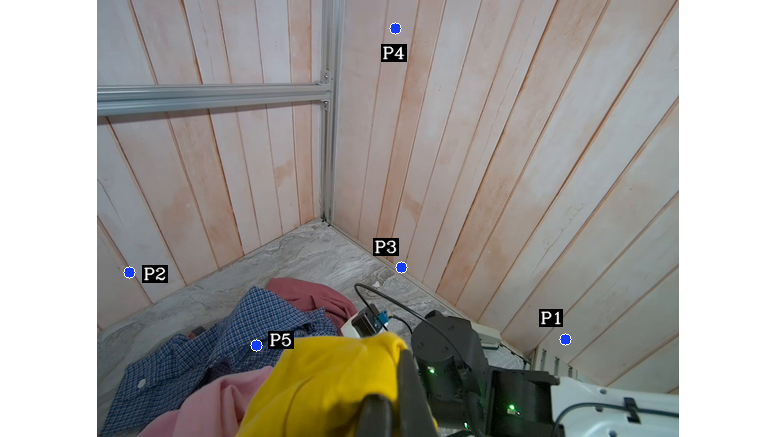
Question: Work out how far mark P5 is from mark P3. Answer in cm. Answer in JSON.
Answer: {"result_cm": 46.1}

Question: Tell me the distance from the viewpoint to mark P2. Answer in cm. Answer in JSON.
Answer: {"result_cm": 48.5}

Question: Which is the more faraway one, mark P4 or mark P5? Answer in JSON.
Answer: {"result": "mark P4"}

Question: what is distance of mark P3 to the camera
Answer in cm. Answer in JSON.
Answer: {"result_cm": 77.8}

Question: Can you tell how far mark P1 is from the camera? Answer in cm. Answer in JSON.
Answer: {"result_cm": 55.1}

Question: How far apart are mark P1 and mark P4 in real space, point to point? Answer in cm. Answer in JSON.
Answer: {"result_cm": 74.9}

